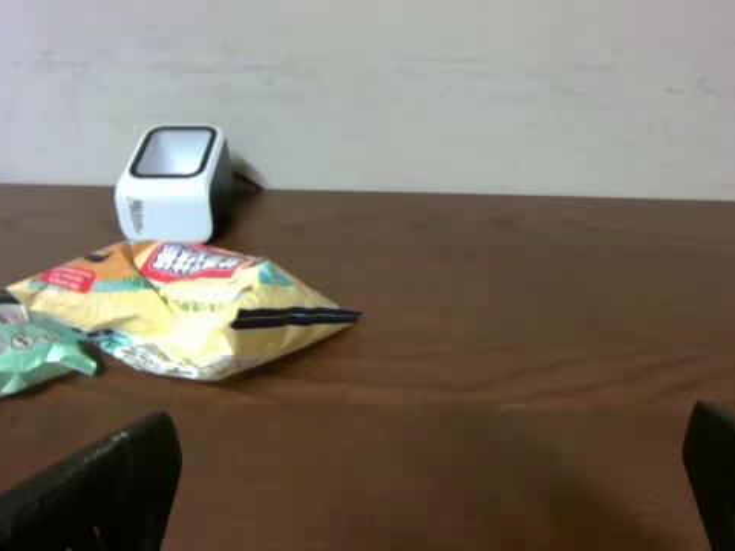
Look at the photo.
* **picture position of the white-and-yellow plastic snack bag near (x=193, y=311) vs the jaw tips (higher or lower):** higher
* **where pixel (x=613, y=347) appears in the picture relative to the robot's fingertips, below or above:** above
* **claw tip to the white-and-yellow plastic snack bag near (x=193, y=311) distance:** 28cm
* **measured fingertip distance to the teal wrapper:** 34cm
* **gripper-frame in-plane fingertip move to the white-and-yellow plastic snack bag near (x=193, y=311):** left by 15cm / down by 9cm
